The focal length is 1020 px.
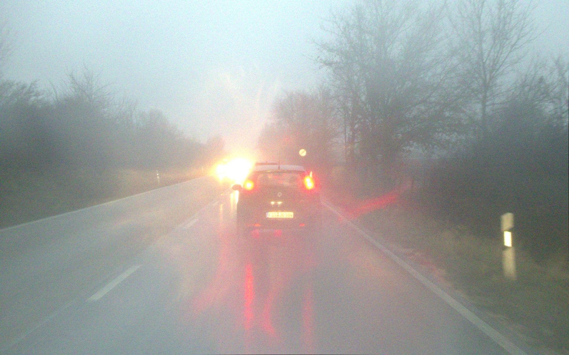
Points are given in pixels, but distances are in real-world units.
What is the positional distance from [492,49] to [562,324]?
25197 mm

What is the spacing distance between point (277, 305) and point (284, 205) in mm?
1815

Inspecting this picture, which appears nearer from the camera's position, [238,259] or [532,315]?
[532,315]

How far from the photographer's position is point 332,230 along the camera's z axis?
60.9 ft

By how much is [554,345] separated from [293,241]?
33.6 ft

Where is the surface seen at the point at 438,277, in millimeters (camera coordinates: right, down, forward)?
(2035, 1351, 13277)

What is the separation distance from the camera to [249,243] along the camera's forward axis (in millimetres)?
18617

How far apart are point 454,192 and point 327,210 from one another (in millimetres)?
13086

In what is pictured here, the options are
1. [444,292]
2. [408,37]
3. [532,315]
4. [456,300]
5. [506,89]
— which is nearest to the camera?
[532,315]

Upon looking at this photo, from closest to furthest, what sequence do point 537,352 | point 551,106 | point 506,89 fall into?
point 537,352 < point 551,106 < point 506,89

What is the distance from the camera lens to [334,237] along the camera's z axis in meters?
18.7

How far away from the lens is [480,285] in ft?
40.6

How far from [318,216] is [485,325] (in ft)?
29.7

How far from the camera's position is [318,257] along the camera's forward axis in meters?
18.6

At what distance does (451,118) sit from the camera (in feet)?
146

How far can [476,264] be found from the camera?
14.3 metres

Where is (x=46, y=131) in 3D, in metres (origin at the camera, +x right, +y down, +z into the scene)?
(-10.90, -1.95, 46.92)

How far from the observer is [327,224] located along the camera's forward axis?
18.6 metres

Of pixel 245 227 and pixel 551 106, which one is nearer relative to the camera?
pixel 245 227

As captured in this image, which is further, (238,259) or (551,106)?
(551,106)

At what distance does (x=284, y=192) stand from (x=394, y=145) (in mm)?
29133

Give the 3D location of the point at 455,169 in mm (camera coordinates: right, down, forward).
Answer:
(5265, -141, 30883)

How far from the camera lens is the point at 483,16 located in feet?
110
